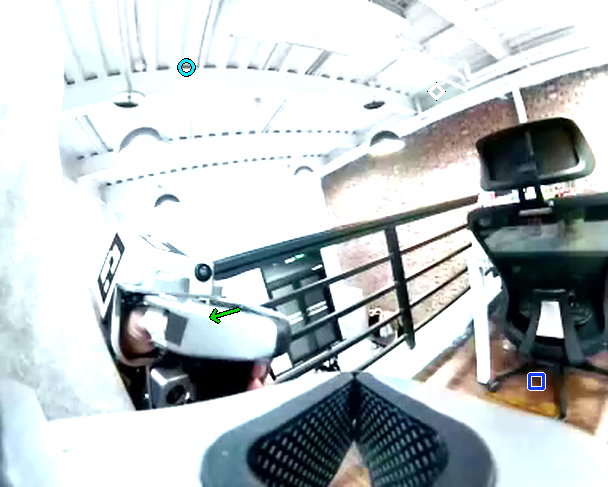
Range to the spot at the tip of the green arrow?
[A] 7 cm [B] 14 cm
[B] 14 cm
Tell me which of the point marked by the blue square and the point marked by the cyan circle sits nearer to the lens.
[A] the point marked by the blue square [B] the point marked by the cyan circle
[A] the point marked by the blue square
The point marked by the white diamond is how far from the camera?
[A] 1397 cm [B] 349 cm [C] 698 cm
[B] 349 cm
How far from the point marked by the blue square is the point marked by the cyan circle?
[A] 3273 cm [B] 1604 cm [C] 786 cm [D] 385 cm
[D] 385 cm
